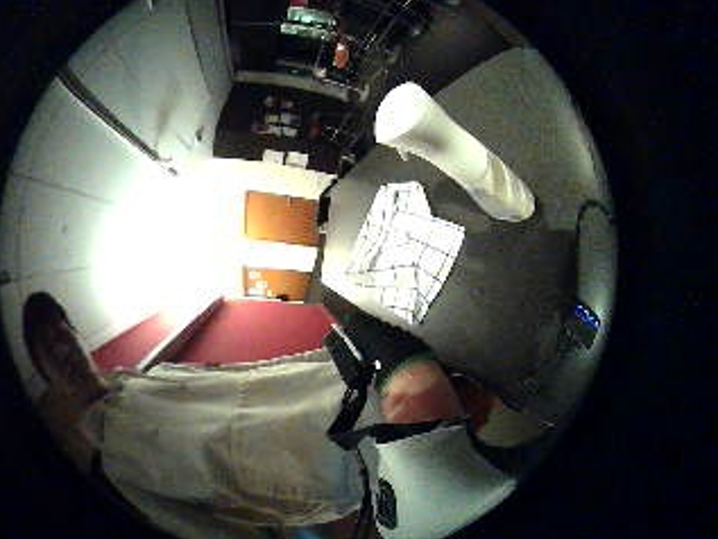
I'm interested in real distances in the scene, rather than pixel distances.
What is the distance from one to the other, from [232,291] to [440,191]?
5.180m

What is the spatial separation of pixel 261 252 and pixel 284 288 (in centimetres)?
125.8

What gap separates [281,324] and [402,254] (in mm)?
2374

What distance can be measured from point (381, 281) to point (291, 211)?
13.248 feet

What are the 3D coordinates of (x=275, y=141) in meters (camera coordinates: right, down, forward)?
(-1.785, -2.984, 3.091)

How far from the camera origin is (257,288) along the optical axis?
4.347m

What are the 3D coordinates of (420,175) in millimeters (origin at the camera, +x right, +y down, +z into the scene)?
(171, -241, 425)

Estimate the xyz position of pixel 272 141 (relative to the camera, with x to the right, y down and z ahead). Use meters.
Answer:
(-1.836, -2.984, 3.072)

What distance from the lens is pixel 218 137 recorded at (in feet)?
8.095

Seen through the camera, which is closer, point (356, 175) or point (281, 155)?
point (356, 175)

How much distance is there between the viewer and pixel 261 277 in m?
4.275

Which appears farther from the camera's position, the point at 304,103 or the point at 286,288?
the point at 286,288

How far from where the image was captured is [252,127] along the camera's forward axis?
2747 mm

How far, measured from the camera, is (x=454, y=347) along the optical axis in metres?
0.319

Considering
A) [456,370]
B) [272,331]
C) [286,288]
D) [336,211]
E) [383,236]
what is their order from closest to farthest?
1. [456,370]
2. [383,236]
3. [336,211]
4. [272,331]
5. [286,288]

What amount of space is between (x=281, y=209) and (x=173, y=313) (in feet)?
10.572

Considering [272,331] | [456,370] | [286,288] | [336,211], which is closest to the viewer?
[456,370]

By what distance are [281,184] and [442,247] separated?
4221 mm

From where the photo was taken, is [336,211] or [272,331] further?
[272,331]

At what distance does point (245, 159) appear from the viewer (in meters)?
2.982

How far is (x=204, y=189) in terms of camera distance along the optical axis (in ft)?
8.546

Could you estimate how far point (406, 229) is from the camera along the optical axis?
17.04 inches

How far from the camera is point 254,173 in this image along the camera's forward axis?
3206 millimetres
